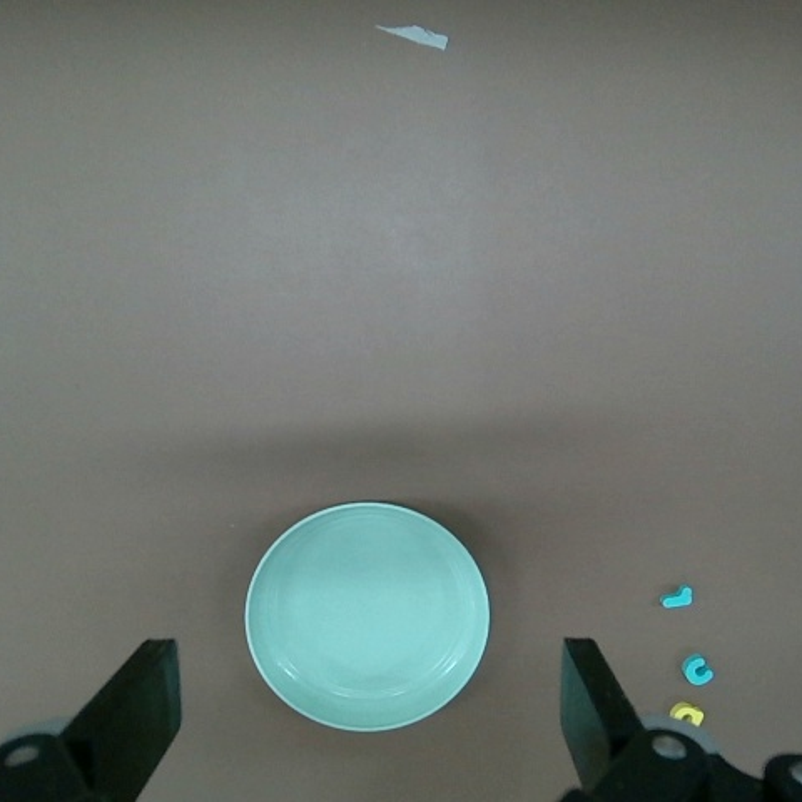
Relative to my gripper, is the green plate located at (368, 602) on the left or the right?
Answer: Left.
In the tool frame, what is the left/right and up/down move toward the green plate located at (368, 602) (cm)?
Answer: Left: 2.8 centimeters, down: 13.4 centimeters.
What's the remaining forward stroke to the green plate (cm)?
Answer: Approx. 37.1 centimeters.
